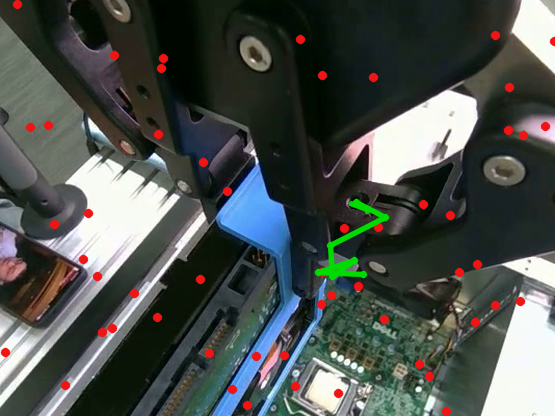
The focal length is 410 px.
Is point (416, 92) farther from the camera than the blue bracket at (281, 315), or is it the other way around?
The blue bracket at (281, 315)
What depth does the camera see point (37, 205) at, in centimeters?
~50.8 centimeters
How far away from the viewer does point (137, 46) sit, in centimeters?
~7.8 centimeters
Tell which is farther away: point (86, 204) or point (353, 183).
Point (86, 204)
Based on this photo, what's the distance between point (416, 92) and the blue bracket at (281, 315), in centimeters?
~11.6 centimeters
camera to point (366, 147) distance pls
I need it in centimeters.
~10.7 centimeters
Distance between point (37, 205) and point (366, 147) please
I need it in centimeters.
~50.8 centimeters
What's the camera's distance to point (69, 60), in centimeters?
~9.9 centimeters
